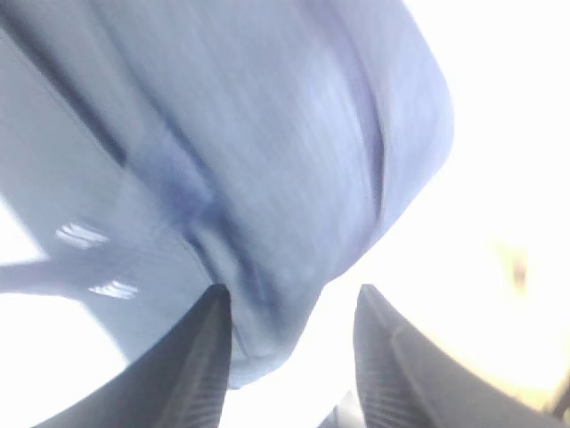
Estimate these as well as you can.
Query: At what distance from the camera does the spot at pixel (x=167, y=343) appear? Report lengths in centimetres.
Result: About 8.7 cm.
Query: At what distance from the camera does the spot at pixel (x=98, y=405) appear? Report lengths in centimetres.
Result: About 6.7 cm.
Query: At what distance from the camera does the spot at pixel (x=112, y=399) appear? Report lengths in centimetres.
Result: About 6.9 cm.
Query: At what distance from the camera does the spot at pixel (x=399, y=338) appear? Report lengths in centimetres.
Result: About 8.9 cm.
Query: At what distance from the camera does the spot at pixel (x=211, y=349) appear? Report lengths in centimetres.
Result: About 9.4 cm.
